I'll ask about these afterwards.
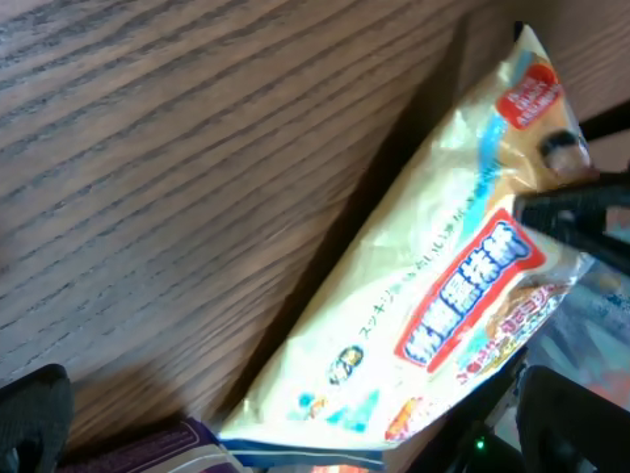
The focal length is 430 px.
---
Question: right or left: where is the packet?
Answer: right

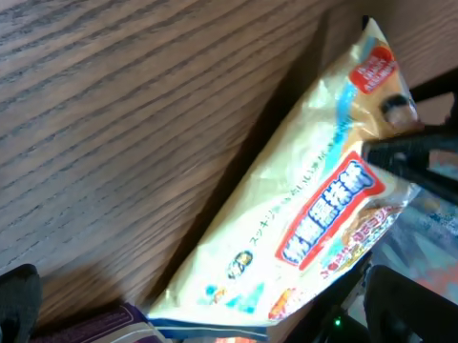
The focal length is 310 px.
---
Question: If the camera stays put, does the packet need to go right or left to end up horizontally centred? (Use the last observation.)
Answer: left

